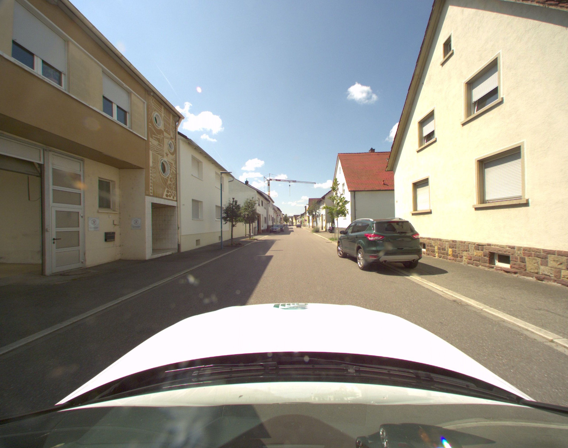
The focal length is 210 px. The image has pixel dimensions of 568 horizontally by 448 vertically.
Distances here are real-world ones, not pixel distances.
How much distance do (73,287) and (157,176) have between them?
618 cm

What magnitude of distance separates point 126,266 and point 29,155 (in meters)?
4.17

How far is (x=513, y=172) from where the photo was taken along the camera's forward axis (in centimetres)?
567

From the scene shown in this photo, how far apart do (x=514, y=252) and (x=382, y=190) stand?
1650cm

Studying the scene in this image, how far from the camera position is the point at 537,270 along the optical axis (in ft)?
16.4

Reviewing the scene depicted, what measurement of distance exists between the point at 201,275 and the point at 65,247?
5.25 metres

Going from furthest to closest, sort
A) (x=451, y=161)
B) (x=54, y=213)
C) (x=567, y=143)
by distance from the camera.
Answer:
(x=451, y=161) > (x=54, y=213) > (x=567, y=143)

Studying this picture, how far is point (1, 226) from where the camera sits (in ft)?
25.9

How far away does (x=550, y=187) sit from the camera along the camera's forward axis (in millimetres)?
4715

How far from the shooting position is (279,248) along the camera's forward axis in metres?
13.6

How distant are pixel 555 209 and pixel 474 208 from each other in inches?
82.4

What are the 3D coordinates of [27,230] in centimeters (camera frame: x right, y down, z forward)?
(-964, 29, 786)

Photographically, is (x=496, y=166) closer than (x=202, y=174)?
Yes

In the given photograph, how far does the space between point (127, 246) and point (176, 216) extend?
9.82 ft

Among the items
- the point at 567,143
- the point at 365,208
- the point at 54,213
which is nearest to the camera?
the point at 567,143

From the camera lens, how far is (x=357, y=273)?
6420 millimetres

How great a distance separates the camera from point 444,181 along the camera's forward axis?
8.07m

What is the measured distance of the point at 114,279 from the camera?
6.13 meters

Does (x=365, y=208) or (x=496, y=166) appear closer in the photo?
(x=496, y=166)

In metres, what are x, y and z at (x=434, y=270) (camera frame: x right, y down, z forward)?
(4.57, 1.47, 6.63)

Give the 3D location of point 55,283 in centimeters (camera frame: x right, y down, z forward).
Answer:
(-622, 161, 569)

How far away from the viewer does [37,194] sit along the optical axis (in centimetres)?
783

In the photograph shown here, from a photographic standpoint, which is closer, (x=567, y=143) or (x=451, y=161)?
(x=567, y=143)
